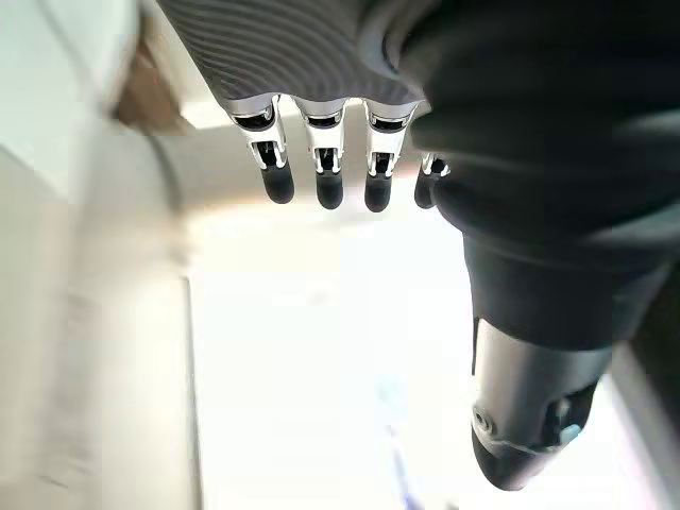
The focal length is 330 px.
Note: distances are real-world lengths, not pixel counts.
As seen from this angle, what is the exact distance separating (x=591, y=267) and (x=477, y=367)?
0.105 ft

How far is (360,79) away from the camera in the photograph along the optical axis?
0.263 ft

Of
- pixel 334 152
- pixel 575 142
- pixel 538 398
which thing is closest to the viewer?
pixel 575 142

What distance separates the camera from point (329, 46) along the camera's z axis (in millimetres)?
71

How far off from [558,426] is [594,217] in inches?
1.72

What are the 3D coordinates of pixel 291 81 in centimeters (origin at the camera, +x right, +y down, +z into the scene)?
(-1.5, -5.0, 8.7)

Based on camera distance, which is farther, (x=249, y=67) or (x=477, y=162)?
(x=249, y=67)

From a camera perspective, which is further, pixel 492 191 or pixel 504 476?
pixel 504 476

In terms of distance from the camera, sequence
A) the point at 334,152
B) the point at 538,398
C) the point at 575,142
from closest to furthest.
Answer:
the point at 575,142 < the point at 538,398 < the point at 334,152

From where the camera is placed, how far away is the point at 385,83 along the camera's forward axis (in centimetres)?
8.3

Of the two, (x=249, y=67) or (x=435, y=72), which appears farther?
(x=249, y=67)

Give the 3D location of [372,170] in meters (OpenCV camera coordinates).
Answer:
(0.012, -0.050, 0.159)

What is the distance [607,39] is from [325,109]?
0.304 feet

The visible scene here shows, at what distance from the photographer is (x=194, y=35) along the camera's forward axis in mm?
79

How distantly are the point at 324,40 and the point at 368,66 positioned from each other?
0.035ft

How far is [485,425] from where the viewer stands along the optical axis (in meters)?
0.075

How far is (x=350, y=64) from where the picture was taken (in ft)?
0.245

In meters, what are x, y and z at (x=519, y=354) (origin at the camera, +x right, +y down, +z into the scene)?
(0.032, 0.015, 0.062)

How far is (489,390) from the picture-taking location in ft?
0.232

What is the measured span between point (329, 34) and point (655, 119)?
0.058 m

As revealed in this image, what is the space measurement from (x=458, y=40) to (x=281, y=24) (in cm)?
3.8

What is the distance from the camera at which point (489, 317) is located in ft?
0.213

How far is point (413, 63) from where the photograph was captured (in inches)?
2.30
